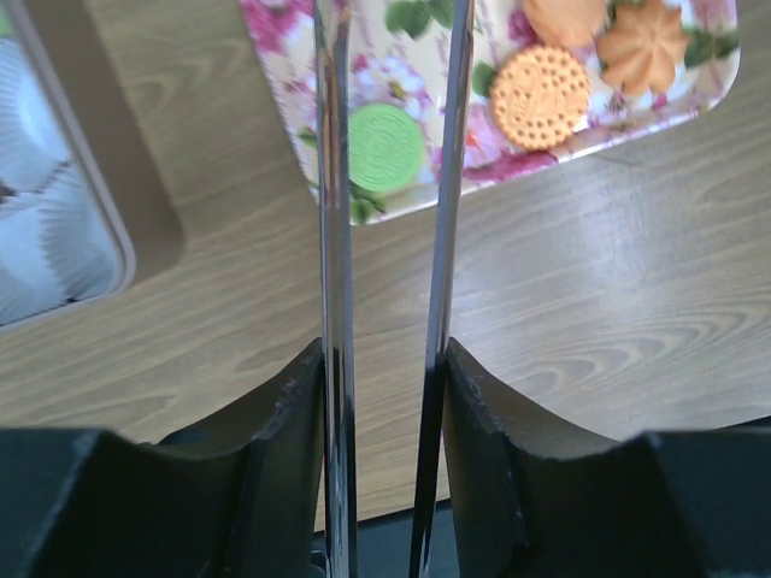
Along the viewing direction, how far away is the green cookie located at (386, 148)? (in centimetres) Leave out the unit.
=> 24.2
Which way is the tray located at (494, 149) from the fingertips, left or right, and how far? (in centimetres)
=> right: 5.7
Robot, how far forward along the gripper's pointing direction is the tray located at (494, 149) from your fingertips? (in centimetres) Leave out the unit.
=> 13.3
